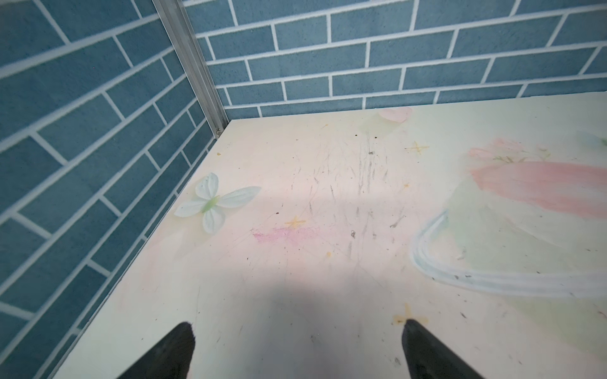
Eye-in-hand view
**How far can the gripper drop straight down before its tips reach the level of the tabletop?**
~9.0 centimetres

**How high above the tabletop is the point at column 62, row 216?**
~5.7 centimetres

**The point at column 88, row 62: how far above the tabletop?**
~15.7 centimetres

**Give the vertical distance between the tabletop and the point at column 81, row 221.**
~3.9 centimetres

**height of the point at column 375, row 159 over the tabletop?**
~0.0 centimetres

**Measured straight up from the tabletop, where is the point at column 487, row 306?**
~0.0 centimetres

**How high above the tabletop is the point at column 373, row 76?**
~3.8 centimetres

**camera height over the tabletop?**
~19.2 centimetres

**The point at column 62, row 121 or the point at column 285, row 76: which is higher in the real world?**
the point at column 62, row 121

